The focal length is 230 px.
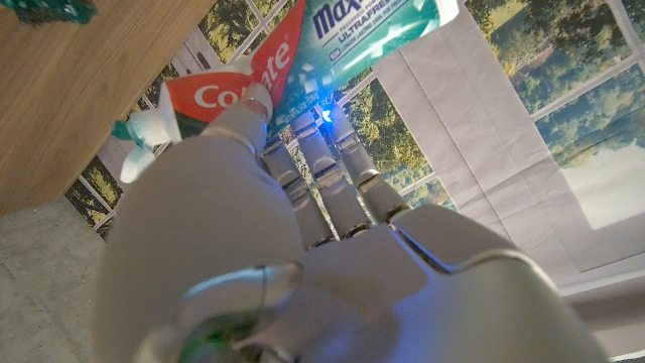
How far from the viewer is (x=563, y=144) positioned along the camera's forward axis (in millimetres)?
346

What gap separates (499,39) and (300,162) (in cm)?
37.3

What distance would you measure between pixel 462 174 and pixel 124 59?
0.65 m

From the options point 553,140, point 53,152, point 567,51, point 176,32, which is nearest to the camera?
point 567,51

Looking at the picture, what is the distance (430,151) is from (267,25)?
1.218ft

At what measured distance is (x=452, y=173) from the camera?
0.40 m

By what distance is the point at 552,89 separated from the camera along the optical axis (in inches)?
13.11

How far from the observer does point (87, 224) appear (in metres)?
0.74

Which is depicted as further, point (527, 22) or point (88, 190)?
point (88, 190)

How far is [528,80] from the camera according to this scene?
0.34 metres

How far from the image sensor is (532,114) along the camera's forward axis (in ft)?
1.14

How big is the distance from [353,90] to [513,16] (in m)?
0.24

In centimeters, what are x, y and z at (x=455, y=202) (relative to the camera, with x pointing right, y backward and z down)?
(25.0, -41.0, 2.6)

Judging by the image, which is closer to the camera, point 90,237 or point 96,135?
point 96,135

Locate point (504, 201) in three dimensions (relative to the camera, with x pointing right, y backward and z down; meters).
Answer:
(0.321, -0.387, 0.023)

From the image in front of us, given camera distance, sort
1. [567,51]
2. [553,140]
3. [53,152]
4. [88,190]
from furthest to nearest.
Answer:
[88,190] > [53,152] > [553,140] > [567,51]

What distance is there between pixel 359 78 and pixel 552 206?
1.230 ft

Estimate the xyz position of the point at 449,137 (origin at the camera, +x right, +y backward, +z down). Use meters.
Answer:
(0.228, -0.387, -0.077)

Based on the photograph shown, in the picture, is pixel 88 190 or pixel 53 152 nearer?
pixel 53 152

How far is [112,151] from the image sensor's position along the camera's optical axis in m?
0.62

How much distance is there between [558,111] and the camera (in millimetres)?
337

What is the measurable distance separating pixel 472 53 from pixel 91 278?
3.619 feet

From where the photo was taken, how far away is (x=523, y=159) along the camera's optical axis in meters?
0.36
